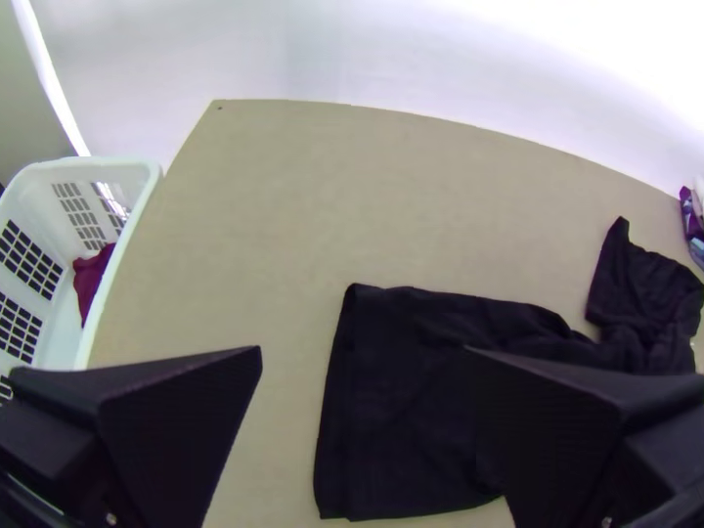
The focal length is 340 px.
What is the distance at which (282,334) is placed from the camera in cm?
29.1

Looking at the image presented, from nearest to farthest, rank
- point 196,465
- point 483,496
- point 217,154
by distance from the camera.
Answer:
point 196,465
point 483,496
point 217,154

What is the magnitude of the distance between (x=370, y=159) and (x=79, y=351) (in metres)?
0.408

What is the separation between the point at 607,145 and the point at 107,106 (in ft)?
3.238

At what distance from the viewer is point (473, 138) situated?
45.1 cm

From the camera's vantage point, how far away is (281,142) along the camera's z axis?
416 millimetres

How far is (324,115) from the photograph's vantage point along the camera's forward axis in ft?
1.478

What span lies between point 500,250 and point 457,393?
6.78 inches

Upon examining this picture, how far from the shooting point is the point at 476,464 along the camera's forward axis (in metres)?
0.227

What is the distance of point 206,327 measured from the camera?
0.289m

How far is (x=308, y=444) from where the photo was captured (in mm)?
245

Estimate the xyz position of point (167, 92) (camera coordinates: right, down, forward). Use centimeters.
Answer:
(-33.5, -31.2, 48.9)

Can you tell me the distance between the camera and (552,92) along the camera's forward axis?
0.425 metres

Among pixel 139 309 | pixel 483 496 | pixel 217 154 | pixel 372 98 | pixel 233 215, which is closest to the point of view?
pixel 483 496

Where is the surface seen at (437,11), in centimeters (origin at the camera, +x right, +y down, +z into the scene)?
(11.5, -34.8, 35.6)

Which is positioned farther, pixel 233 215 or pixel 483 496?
pixel 233 215

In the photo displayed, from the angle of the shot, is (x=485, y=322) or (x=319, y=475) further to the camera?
(x=485, y=322)

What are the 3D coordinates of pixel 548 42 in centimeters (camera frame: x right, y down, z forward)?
(28.7, -33.0, 35.5)

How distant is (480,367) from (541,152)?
0.495 meters

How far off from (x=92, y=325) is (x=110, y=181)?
10.67 inches

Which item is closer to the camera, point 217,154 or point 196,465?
point 196,465

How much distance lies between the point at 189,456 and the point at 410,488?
0.223 meters

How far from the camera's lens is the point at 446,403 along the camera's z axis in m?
0.257
